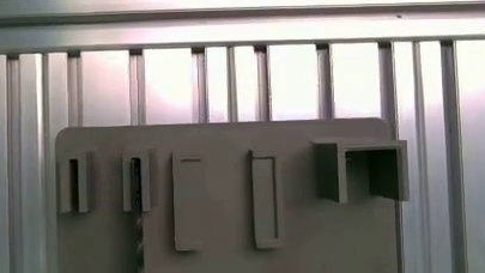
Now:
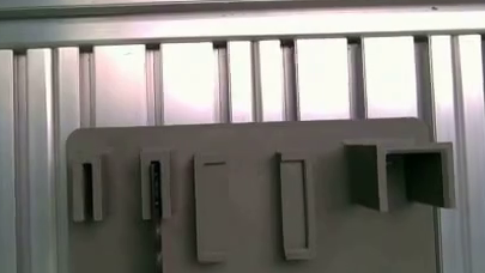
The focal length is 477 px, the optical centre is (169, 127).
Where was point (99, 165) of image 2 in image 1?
[85, 162]
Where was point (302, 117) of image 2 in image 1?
[274, 118]
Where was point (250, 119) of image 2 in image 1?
[226, 119]
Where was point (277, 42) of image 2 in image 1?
[251, 48]
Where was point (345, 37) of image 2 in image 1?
[314, 43]
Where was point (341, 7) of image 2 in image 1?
[311, 15]
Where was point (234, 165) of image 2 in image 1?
[210, 162]
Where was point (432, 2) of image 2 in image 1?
[397, 11]
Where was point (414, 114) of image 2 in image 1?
[378, 114]
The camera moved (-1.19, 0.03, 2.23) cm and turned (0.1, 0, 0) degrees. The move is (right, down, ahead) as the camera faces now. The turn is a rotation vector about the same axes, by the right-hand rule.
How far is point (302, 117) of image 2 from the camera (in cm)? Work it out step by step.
Same point in image 1: (274, 118)
Lens distortion: small
With the camera's turn undone = (274, 118) rotated by (-0.1, 0, 0) degrees = (274, 119)
Disparity in x = 274 - 302 = -28 px
Pixels from centre = 274 - 169 = 105 px
Depth = (focal length * move right - pixels from centre * move ahead) / disparity = (477 * (-1.19) - 105 * 2.23) / (-28) = (-567.63 - 234.15) / (-28) = -801.78 / (-28) = 28.6 cm
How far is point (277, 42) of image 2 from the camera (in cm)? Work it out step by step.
Same point in image 1: (251, 48)
Lens distortion: small
With the camera's turn undone = (251, 48) rotated by (-0.1, 0, 0) degrees = (251, 49)
Disparity in x = 251 - 277 = -26 px
Pixels from centre = 251 - 169 = 82 px
Depth = (focal length * move right - pixels from centre * move ahead) / disparity = (477 * (-1.19) - 82 * 2.23) / (-26) = (-567.63 - 182.86) / (-26) = -750.49 / (-26) = 28.9 cm
